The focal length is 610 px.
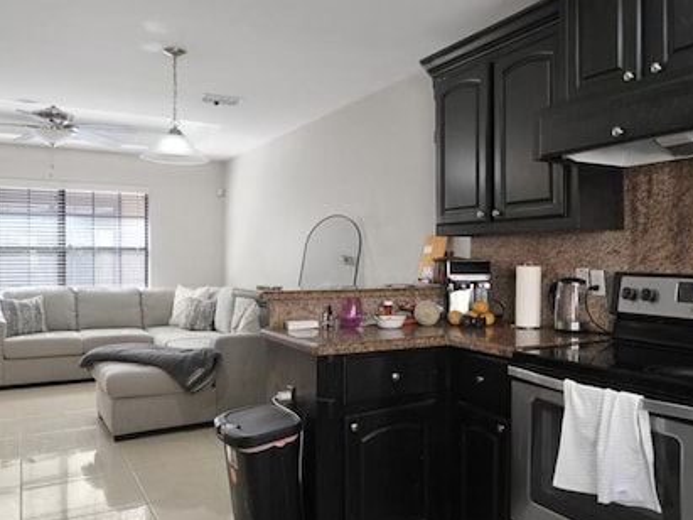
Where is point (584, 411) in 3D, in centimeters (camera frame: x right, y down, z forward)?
(76, 48, 191)

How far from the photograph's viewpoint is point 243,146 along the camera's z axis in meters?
7.08

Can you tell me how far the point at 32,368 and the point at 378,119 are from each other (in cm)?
434

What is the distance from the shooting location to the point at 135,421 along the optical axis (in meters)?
4.44

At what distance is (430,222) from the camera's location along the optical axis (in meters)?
4.01

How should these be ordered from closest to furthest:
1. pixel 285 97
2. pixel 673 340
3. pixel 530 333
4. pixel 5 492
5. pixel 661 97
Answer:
pixel 661 97 < pixel 673 340 < pixel 530 333 < pixel 5 492 < pixel 285 97

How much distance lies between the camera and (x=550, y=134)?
7.69 feet

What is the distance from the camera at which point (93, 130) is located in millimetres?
5237

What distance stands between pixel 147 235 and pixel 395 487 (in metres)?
6.15

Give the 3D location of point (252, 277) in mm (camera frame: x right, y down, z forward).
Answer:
(-1101, 204, 7289)

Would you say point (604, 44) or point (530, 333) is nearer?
point (604, 44)

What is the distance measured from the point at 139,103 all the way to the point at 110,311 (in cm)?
291

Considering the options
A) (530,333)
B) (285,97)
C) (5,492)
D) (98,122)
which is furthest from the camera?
(98,122)

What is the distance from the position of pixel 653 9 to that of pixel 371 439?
196 cm

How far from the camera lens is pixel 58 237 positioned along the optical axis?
7.59 metres

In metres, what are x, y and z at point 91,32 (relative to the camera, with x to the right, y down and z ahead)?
(-1.44, -1.30, 3.53)

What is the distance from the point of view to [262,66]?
4107 millimetres

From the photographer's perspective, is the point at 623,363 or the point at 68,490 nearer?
the point at 623,363

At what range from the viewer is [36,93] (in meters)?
4.95

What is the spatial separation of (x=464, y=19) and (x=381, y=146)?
1.51 meters

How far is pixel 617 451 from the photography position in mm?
1794

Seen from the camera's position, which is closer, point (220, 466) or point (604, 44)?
point (604, 44)

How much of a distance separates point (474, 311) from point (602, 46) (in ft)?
4.71
